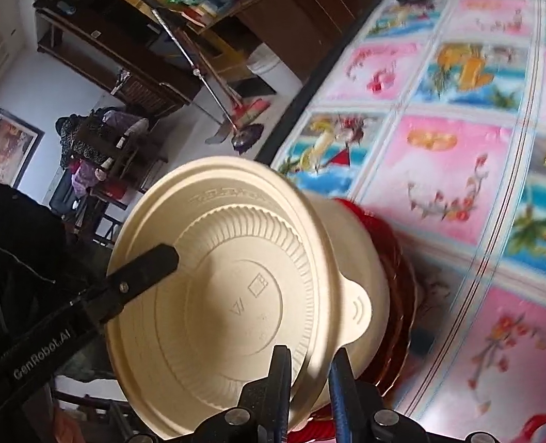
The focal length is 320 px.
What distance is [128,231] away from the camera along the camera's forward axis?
18.0 centimetres

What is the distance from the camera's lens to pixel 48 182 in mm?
3963

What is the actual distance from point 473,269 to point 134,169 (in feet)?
11.339

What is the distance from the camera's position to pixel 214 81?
2332 mm

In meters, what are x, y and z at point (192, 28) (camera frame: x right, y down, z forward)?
(-0.557, -1.305, 1.785)

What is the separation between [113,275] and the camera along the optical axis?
0.150 metres

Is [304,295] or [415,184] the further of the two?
[415,184]

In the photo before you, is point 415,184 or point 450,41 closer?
point 415,184

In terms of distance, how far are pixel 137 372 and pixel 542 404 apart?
265 millimetres

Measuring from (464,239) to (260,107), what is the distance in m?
2.186

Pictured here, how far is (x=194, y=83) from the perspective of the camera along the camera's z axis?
358.9 cm

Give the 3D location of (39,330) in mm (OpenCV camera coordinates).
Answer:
(-97, 39, 98)

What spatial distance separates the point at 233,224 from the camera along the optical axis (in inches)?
7.10

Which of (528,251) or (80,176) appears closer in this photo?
(528,251)

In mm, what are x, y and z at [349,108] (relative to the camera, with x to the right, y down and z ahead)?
(95, -150, 387)

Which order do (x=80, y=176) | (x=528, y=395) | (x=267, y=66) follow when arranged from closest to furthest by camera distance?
(x=528, y=395) < (x=267, y=66) < (x=80, y=176)

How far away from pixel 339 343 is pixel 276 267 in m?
0.067

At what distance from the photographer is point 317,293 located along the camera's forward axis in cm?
11.1

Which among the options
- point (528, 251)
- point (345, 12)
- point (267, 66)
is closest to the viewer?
point (528, 251)

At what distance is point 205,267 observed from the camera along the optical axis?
19.2 cm

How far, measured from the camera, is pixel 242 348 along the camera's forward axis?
0.552 feet

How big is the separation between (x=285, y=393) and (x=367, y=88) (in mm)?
396

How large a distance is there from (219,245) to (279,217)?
45mm
